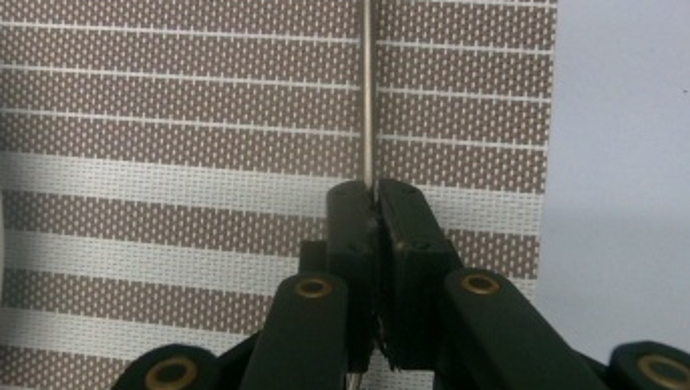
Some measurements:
Between the striped placemat near (206, 111) and the surface at (395, 268), how far is it (cm)? Roughly is fine. Leave out the unit.
=> 8
What distance is the striped placemat near (206, 111) from the camera at (cm)? Roughly is fine. Leave out the unit.
=> 12
Does the surface at (220, 228) lie beyond 30 cm of the camera? Write 1 for yes and 0 for no.
=> 0
Of the surface at (395, 268) and the surface at (664, 151), which is a longer way from the camera?
=> surface at (664, 151)
